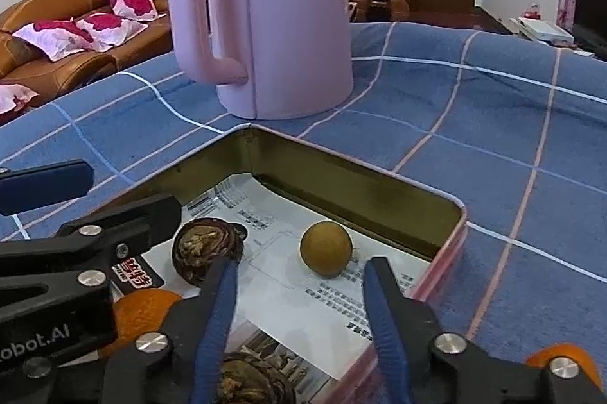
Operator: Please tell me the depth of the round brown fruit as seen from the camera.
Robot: Approximately 18.7 cm.
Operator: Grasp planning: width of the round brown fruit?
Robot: Around 2.7 cm, I'd say.
